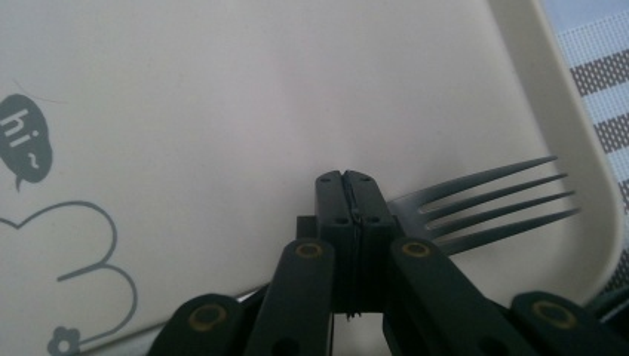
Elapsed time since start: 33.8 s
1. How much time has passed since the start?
33.8 seconds
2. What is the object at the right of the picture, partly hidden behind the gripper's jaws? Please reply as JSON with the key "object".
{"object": "fork"}
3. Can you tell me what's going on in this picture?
A dark gripper is positioned over a fork lying on a pale tray decorated with a speech bubble and a curvy line drawing, with a striped cloth visible at the right edge.
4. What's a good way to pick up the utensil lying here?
Grip it gently by the handle and lift it slowly, keeping the tines from scraping the surface.
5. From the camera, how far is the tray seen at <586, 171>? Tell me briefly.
Roughly 4.2 in.
